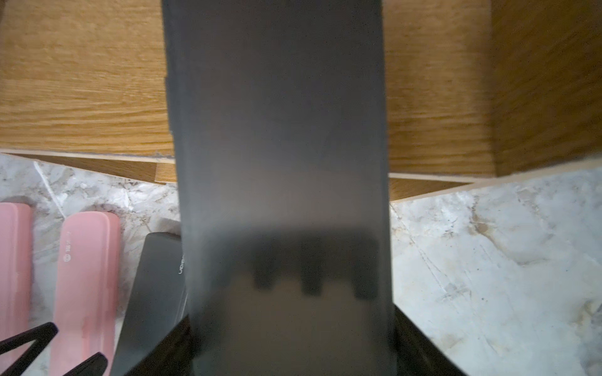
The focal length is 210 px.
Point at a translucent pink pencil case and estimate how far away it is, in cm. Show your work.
Location: (91, 235)
Endpoints: (55, 292), (116, 296)
Span in pixels = √((116 − 55)² + (296 − 292)²) = 61 px
True span ≈ 8.2 cm
Depth = focal length × true span ÷ span in pixels = 210 × 8.2 ÷ 61 = 28.2 cm
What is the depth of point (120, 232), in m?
0.300
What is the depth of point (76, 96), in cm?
12.9
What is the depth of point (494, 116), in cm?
9.9
